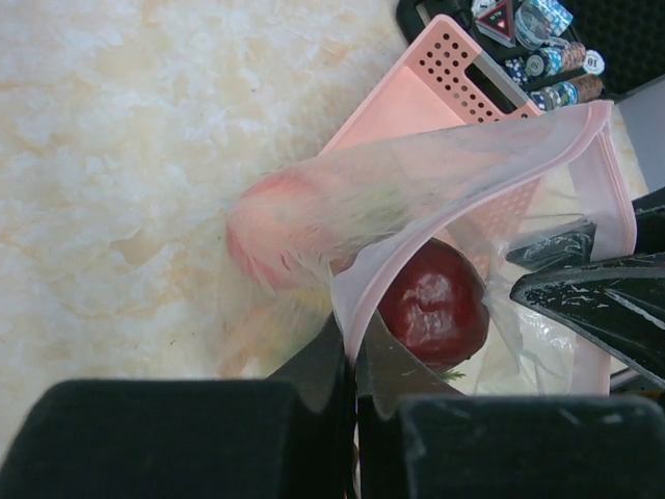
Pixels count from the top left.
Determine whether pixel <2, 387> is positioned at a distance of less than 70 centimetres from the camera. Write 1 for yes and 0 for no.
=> 1
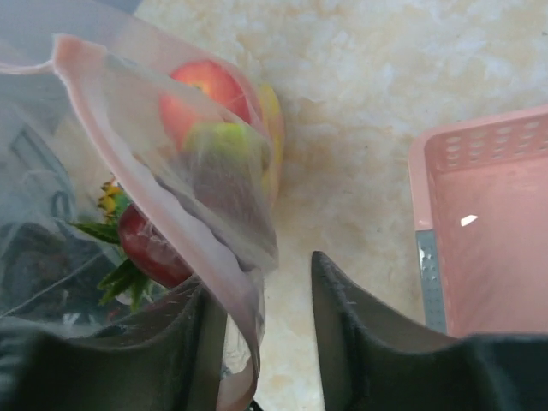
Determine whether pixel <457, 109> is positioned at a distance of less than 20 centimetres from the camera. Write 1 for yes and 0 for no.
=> 0
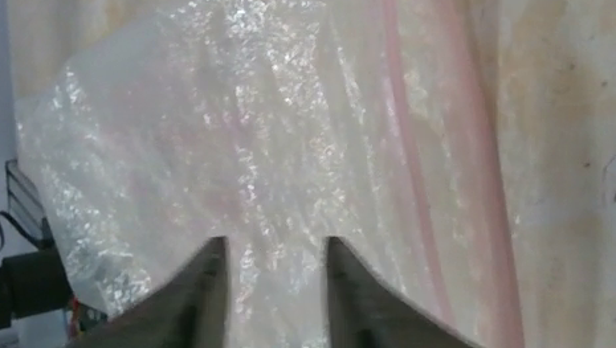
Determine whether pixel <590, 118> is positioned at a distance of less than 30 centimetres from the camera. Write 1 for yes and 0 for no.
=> 1
